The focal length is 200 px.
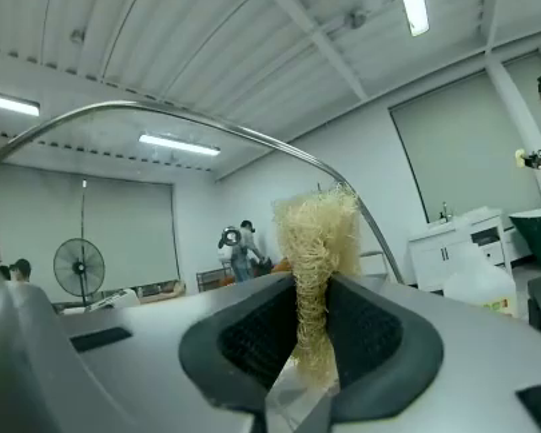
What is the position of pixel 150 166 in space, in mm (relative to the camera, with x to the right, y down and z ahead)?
(-2517, -928, 3957)

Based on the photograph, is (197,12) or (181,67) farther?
(181,67)

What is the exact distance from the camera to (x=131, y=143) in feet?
10.06

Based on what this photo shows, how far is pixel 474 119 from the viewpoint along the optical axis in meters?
1.55

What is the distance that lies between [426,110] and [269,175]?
291.3 cm

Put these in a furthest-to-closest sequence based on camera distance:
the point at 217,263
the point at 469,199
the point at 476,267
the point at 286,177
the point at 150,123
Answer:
the point at 217,263 > the point at 286,177 > the point at 150,123 > the point at 469,199 > the point at 476,267

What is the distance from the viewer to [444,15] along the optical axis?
3.095 feet

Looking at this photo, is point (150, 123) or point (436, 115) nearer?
point (436, 115)

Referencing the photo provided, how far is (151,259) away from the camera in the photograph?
3.97 m

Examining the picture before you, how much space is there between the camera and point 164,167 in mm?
4175

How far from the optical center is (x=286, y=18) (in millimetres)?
1278

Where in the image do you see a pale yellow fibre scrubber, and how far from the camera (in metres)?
[315, 262], 0.102 metres

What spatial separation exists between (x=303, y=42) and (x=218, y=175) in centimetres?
367.1

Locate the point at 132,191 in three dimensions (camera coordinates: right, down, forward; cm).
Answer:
(-279.1, -38.8, 385.7)

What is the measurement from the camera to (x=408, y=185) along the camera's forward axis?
7.288 feet

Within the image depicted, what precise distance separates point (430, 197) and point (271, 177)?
2696 mm

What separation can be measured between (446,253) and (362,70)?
2436 millimetres

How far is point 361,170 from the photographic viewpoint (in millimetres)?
2644
